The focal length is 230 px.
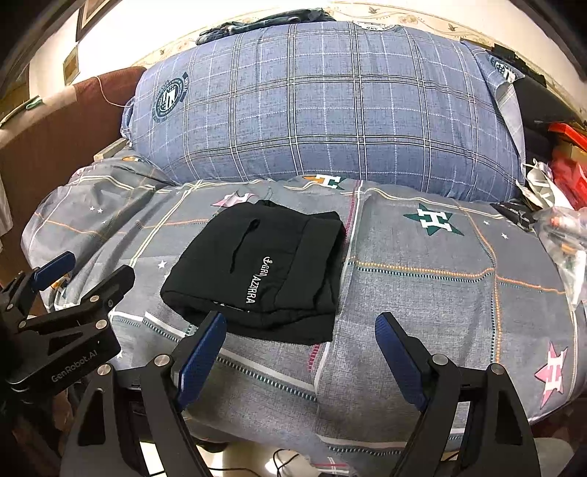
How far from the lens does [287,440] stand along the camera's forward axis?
15.7 centimetres

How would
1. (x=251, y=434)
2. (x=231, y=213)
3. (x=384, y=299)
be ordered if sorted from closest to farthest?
1. (x=251, y=434)
2. (x=384, y=299)
3. (x=231, y=213)

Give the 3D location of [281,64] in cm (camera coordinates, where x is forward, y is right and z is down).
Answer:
(40.6, -4.3, -45.6)

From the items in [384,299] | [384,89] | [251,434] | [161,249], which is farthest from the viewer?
[384,89]

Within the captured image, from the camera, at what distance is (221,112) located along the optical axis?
18.84 inches

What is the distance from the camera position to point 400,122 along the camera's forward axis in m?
0.41

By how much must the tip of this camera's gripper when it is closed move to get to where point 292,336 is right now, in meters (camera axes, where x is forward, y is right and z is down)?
(0.076, -0.007, 0.043)

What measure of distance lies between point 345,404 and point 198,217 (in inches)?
15.16

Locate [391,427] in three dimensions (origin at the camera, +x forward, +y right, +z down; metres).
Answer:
(0.137, 0.079, 0.149)

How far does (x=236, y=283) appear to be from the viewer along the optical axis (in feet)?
0.70

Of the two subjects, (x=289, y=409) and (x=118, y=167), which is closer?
(x=289, y=409)

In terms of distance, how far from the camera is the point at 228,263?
0.23m

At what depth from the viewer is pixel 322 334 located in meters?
0.20

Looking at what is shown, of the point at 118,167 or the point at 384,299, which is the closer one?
the point at 384,299

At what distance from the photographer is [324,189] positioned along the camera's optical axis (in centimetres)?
41.3

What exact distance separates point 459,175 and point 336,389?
1.730 ft

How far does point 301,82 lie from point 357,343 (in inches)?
21.01

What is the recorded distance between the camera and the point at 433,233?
0.30 m

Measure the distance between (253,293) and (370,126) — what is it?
0.44 m

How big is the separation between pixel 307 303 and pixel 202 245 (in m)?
0.14

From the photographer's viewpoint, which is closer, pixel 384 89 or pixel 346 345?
pixel 346 345

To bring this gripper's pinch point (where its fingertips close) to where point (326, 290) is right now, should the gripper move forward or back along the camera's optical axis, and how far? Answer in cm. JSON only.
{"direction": "forward", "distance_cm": 8.4}

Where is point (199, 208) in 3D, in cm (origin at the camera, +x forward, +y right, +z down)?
(42.4, -20.2, -9.1)

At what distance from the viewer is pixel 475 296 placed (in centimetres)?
20.9

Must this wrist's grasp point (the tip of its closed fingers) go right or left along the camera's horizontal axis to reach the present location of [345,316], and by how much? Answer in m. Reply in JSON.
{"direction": "right", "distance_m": 0.046}

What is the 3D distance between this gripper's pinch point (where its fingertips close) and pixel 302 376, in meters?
0.10

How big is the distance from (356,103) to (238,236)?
40.8 cm
